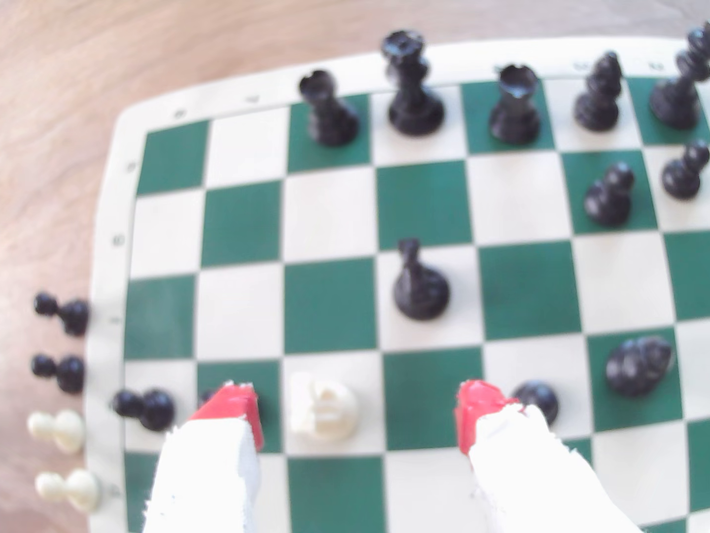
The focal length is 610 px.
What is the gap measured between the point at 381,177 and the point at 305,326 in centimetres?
6.8

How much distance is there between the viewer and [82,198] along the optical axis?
27.7 centimetres

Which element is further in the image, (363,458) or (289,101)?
(289,101)

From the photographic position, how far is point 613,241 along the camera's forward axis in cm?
21.8

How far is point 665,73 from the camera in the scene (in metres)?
0.23

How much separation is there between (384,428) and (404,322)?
4.0 centimetres

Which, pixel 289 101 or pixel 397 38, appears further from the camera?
pixel 289 101

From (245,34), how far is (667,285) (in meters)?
0.23

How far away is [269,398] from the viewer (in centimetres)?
22.6

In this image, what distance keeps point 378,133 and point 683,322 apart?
0.15m

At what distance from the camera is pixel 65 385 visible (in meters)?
0.24

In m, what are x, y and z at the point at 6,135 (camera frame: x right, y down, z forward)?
(-0.226, -0.084, 0.312)

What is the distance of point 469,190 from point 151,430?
0.16 meters

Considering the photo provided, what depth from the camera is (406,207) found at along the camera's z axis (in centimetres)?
23.9

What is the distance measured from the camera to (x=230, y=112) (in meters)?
0.27

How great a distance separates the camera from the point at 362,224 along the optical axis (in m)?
0.24

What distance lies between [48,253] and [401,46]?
19.7 cm

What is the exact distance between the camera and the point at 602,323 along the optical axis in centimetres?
20.9

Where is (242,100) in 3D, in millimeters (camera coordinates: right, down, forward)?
(-54, -78, 273)

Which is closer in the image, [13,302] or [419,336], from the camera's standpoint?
[419,336]

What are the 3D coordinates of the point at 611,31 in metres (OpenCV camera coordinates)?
(0.120, -0.114, 0.249)

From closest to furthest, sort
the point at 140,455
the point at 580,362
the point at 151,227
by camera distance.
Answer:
the point at 580,362 < the point at 140,455 < the point at 151,227

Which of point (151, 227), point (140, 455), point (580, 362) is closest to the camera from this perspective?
point (580, 362)
